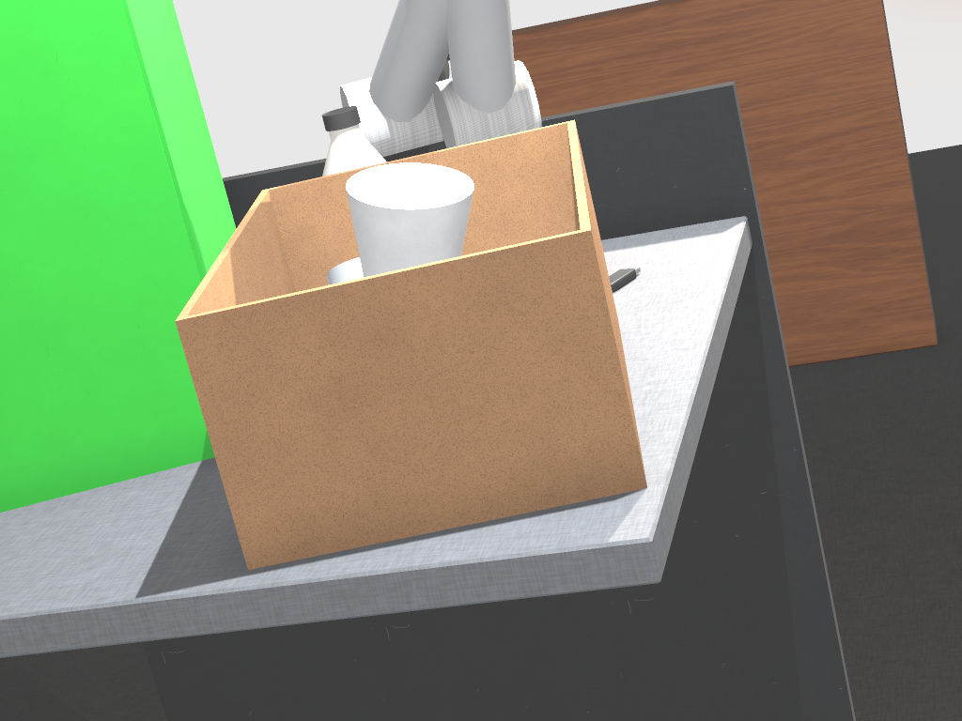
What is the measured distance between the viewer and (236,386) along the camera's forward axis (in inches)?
43.73

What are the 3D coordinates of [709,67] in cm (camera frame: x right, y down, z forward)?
(48.1, -61.7, 377.5)

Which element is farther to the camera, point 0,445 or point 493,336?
point 0,445

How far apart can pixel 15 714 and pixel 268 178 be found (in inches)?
66.94

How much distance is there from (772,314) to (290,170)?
1.632ft

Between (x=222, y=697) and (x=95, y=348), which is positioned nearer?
(x=95, y=348)

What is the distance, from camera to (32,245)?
1.323m

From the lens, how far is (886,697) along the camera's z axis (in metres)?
2.550

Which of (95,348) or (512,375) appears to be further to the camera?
(95,348)

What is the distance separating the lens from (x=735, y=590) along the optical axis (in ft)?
6.057

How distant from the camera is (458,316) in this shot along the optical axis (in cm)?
109.4

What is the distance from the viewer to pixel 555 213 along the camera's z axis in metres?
1.455

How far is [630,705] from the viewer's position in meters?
1.918

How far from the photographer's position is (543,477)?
3.688ft

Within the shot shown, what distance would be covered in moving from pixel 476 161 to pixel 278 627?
0.737 metres

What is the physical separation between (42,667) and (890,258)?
192.7 centimetres

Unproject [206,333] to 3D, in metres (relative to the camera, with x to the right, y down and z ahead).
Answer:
(-0.169, -0.016, 1.101)
